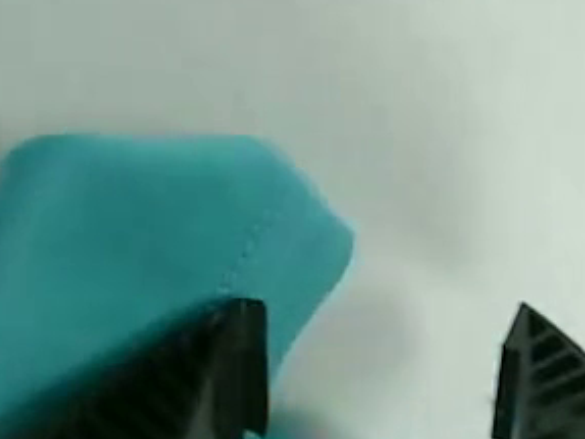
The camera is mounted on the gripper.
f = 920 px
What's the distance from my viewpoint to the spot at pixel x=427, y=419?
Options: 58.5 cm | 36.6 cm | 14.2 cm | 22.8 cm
14.2 cm
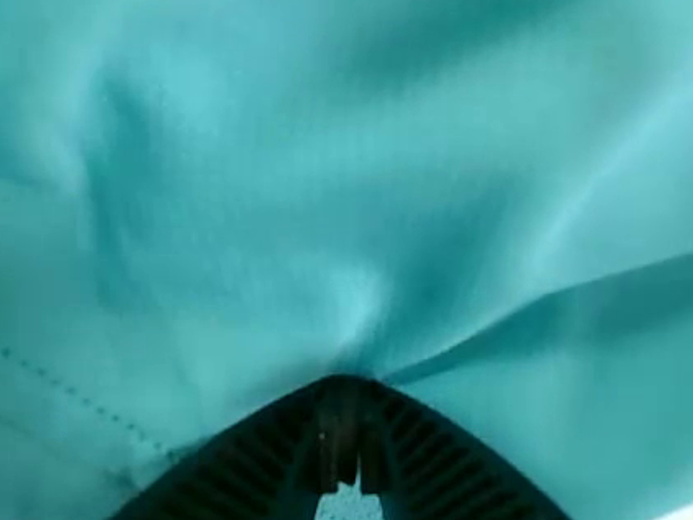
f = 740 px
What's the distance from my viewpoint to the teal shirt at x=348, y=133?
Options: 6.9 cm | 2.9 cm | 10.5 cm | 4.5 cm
10.5 cm
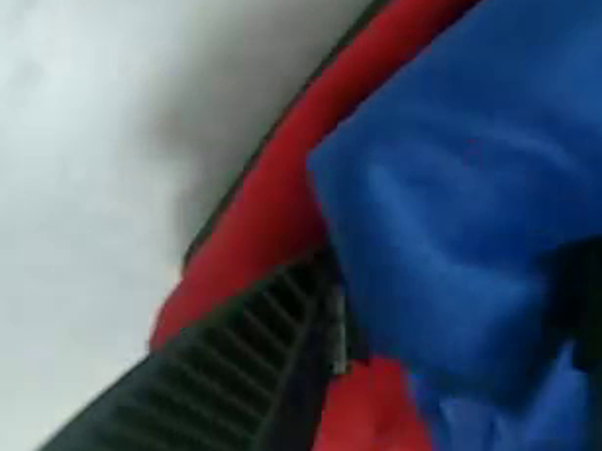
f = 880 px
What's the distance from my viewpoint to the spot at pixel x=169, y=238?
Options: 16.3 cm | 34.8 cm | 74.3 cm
16.3 cm
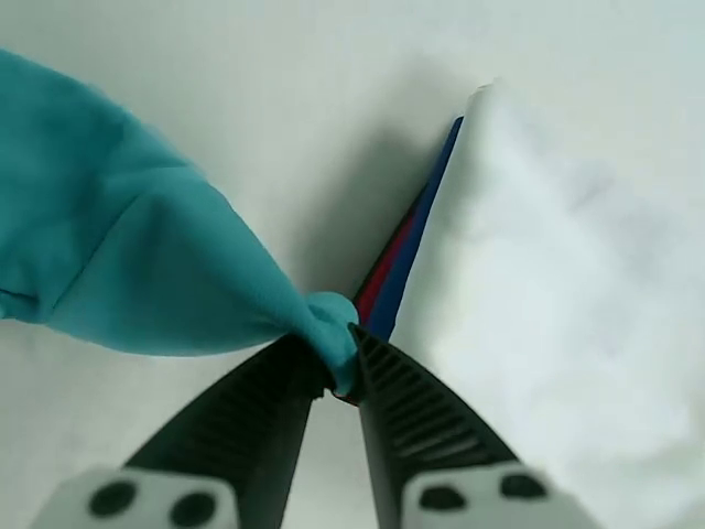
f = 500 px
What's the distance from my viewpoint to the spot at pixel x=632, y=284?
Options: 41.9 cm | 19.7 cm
19.7 cm
